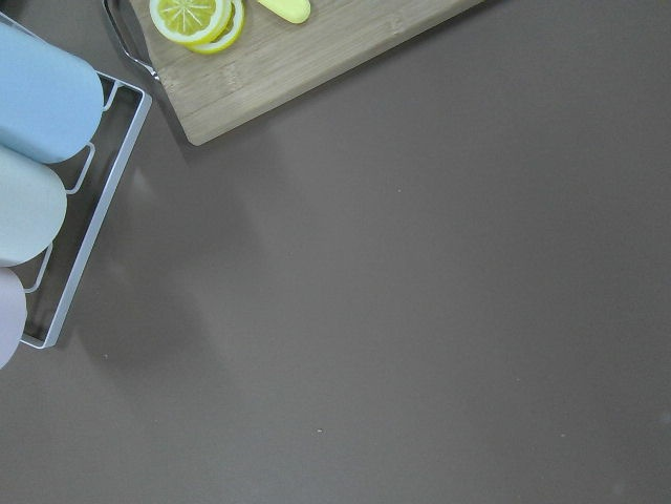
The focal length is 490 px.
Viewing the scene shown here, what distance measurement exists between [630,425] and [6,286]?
0.450m

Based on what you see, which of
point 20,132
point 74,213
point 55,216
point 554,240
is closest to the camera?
point 20,132

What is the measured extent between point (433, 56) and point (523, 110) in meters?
0.083

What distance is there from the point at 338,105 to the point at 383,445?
0.273 metres

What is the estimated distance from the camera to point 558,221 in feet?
1.243

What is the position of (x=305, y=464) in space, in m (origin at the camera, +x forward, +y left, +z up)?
(0.390, 0.024, -0.168)

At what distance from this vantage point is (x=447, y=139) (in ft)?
1.266

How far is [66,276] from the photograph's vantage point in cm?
40.4

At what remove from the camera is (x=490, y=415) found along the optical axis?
14.96 inches

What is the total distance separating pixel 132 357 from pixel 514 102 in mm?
370

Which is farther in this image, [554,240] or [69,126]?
[554,240]

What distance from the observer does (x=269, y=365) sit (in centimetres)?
39.4

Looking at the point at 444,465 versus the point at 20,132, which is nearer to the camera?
the point at 20,132

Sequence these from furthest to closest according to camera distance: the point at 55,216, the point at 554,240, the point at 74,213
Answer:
the point at 74,213, the point at 554,240, the point at 55,216

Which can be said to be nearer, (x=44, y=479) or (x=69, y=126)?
(x=69, y=126)

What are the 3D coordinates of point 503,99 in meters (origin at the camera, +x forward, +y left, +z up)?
(0.383, -0.132, 0.122)

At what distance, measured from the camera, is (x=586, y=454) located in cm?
37.4

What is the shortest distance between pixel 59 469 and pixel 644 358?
0.479 meters

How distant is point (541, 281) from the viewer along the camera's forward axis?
379mm

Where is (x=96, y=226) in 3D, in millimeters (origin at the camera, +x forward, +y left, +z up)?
(403, 197, 24)

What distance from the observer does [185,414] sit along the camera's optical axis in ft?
1.307

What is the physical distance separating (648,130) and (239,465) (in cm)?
41.6

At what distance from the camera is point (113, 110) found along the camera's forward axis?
403 mm
